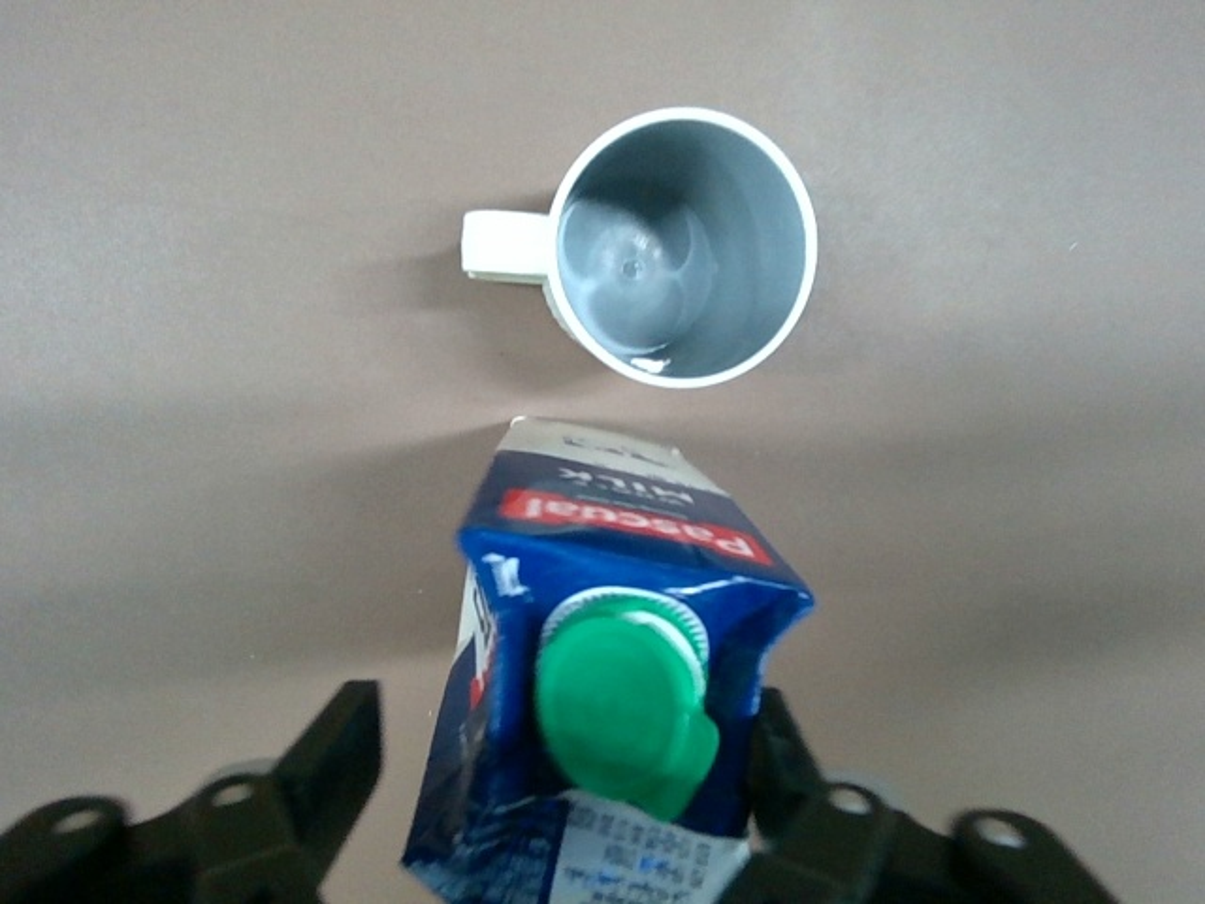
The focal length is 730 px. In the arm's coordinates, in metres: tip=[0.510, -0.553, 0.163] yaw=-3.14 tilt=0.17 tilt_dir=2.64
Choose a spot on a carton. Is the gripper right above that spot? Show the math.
Carton: at (622, 547)
Where the gripper would land: (562, 736)
Gap right in the image ≈ 0.012 m
Gap up in the image ≈ 0.048 m
Image right, in the arm's axes = (cos(yaw), sin(yaw)) = (cos(-3.14), sin(-3.14)) = (-1.000, -0.002)
Image up, in the arm's axes = (-sin(yaw), cos(yaw)) = (0.002, -1.000)
Move = gap right × image right + gap up × image up = 0.012 × (-1.000, -0.002) + 0.048 × (0.002, -1.000) = (-0.012, -0.048) m
New position = tip + move = (0.510, -0.553) + (-0.012, -0.048) = (0.498, -0.601) m
Distance to move = √((-0.012)² + (-0.048)²) = 0.049 m
Lined up (within 0.02 m)? 0.049 ≥ 0.02, so no
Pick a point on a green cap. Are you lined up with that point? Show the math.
Green cap: at (622, 709)
Where the gripper would land: (562, 736)
Gap right in the image ≈ 0.008 m
Gap up in the image ≈ 0.024 m
Image right, in the arm's axes = (cos(yaw), sin(yaw)) = (cos(-3.14), sin(-3.14)) = (-1.000, -0.002)
Image up, in the arm's axes = (-sin(yaw), cos(yaw)) = (0.002, -1.000)
Move = gap right × image right + gap up × image up = 0.008 × (-1.000, -0.002) + 0.024 × (0.002, -1.000) = (-0.008, -0.024) m
New position = tip + move = (0.510, -0.553) + (-0.008, -0.024) = (0.502, -0.577) m
Distance to move = √((-0.008)² + (-0.024)²) = 0.025 m
Lined up (within 0.02 m)? 0.025 ≥ 0.02, so no
